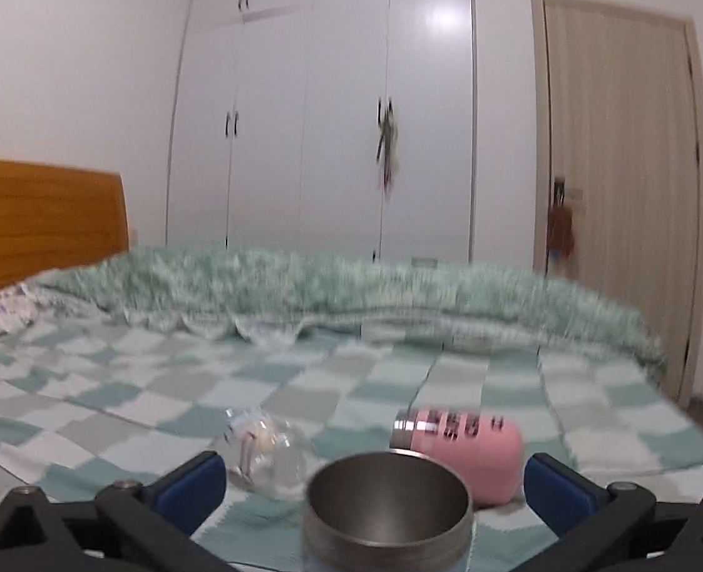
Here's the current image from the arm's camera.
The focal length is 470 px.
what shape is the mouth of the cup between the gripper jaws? Round
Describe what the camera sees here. The gripper is over a bed with a checked sheet, with an open metal-rimmed cup between its jaws. A bottle lying on its side and a clear crinkled plastic-looking item are just beyond it. Bunched bedding, a wardrobe and a closed door are in the background.
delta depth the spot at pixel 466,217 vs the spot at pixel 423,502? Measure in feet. 6.1 ft
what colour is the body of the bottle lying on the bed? Pink
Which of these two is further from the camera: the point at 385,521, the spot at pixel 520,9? the spot at pixel 520,9
